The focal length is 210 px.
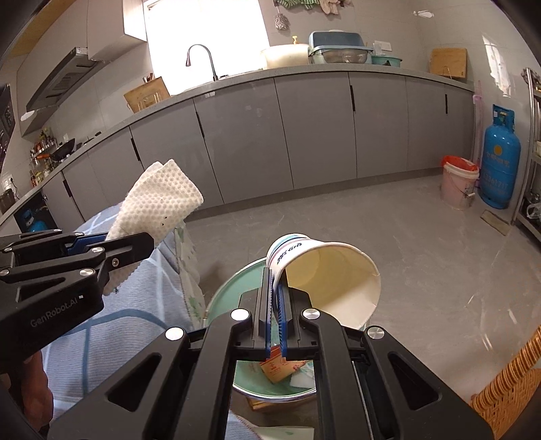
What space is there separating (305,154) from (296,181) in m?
0.171

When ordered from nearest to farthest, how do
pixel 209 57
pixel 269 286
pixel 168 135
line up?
1. pixel 269 286
2. pixel 168 135
3. pixel 209 57

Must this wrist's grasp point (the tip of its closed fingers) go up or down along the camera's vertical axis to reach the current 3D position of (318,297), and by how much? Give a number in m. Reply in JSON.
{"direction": "down", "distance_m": 0.019}

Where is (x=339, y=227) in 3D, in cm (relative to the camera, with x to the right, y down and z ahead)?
(33.5, 2.4, 99.1)

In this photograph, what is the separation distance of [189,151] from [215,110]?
0.268m

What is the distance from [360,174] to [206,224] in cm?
100.1

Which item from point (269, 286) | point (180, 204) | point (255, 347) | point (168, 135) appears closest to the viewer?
point (255, 347)

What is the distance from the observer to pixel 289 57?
32.17 inches

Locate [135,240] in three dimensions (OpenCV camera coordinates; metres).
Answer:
(-0.086, 0.011, 0.112)

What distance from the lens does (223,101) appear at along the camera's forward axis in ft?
2.988

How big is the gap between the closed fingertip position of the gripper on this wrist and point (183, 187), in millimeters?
90

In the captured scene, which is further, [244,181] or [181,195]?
[244,181]

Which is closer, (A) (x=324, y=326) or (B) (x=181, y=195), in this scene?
(A) (x=324, y=326)

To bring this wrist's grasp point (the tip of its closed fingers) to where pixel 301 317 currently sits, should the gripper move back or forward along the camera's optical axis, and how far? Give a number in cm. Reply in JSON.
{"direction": "back", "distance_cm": 5.2}

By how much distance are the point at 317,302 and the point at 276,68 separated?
1064mm

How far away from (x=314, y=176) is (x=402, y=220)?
0.561 metres

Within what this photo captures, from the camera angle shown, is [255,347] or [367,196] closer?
[255,347]

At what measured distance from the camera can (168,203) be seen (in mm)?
134

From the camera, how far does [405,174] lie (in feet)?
3.921

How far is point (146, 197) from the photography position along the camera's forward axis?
128 mm

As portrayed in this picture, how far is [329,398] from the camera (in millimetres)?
40

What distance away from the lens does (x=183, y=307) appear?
26.0cm

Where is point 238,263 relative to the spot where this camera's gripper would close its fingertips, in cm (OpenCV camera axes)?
(-14.9, 14.7, 79.6)

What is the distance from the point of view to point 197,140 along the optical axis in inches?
39.92

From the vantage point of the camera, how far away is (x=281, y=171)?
1.152 metres

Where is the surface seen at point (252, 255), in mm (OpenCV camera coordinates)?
(-87, 152, 950)

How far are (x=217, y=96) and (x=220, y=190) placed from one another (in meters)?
0.541
